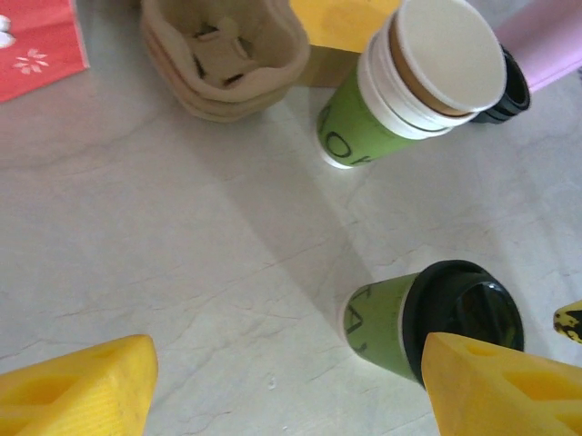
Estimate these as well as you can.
The depth of the surface at (35, 341) is 0.23 meters.
From the lens, the surface at (476, 170) is about 0.42 meters away.
As for the surface at (233, 296) and the surface at (17, 387), the farther away is the surface at (233, 296).
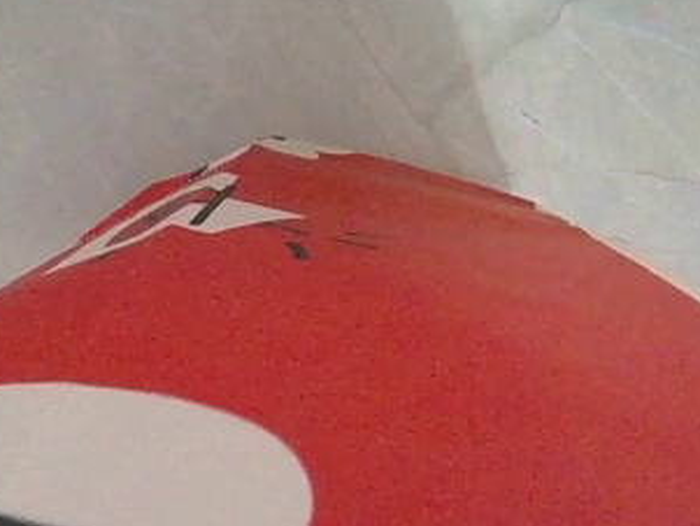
The depth of the surface at (122, 38) is 0.23 meters.
From the lens, the surface at (29, 31) is about 0.22 meters away.
